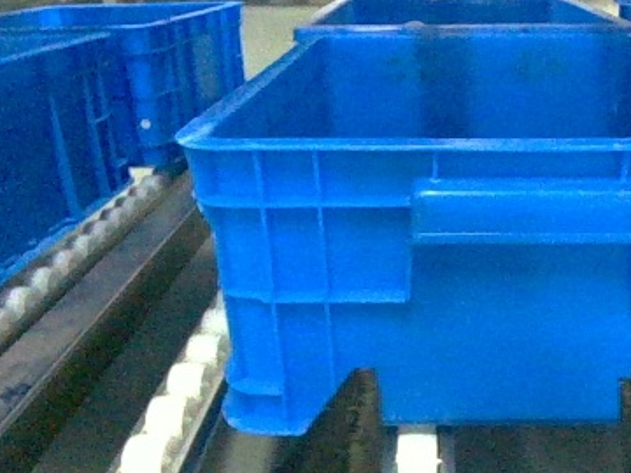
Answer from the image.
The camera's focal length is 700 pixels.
Question: Depth reading at the blue crate at pixel <523, 214> (cm)?
Answer: 29.3 centimetres

Question: Range to the surface at <553, 193> (cm)?
Answer: 28.7 centimetres

Question: How much distance separates the camera from the surface at <414, 90> (cm)?
Answer: 71.3 centimetres

Question: Say whether the surface at <74, 216> sits closer to the lens than the surface at <612, 365> does. Return a boolean.
Answer: false

Question: Of the two, the surface at <549, 125> and the surface at <88, 281>, which is closest to the camera?
Answer: the surface at <88, 281>

Question: Find the depth of the surface at <356, 442>. Use cm.
Answer: 8.4 centimetres

Question: How far apart are the surface at <414, 90> and the blue crate at pixel <523, 214> in real space, point to point (cm)?
Answer: 44.3 centimetres

